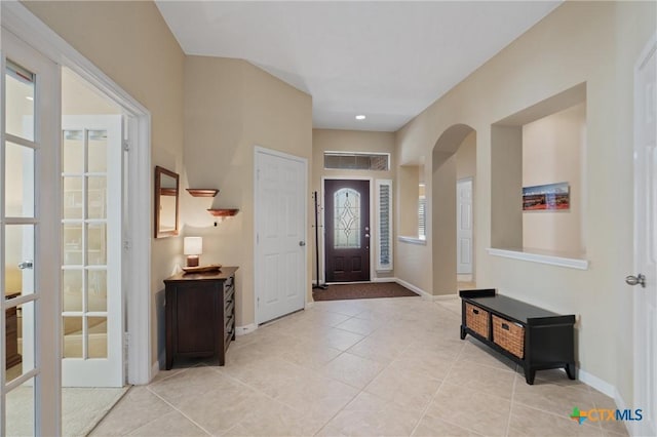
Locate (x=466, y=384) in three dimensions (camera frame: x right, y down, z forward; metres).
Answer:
(1.05, 1.27, 2.39)

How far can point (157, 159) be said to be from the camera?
8.66 feet

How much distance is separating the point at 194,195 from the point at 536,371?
11.4ft

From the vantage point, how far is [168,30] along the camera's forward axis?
9.36 feet

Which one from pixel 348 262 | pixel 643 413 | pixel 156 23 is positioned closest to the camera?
pixel 643 413

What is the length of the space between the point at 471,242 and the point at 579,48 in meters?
4.70

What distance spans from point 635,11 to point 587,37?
64cm

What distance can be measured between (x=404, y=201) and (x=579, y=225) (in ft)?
9.14

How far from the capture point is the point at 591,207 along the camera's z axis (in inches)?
93.0

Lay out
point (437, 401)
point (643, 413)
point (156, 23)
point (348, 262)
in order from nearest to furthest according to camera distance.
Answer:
point (643, 413) → point (437, 401) → point (156, 23) → point (348, 262)

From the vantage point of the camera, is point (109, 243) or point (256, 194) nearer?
point (109, 243)

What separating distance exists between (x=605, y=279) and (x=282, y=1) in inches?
127

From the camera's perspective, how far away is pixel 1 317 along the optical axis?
1188mm

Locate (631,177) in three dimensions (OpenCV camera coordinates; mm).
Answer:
(1836, -245, 1892)

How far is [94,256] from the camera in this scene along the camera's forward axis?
230 cm

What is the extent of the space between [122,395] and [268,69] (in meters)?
3.46

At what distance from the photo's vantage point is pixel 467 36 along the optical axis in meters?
3.03

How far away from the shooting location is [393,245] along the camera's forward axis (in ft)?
21.0

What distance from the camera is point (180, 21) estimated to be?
2762 millimetres

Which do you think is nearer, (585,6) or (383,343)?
(585,6)

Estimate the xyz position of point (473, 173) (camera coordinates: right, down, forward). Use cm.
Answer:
(291, -89, 626)

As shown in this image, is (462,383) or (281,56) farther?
(281,56)

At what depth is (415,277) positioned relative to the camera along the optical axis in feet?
18.0
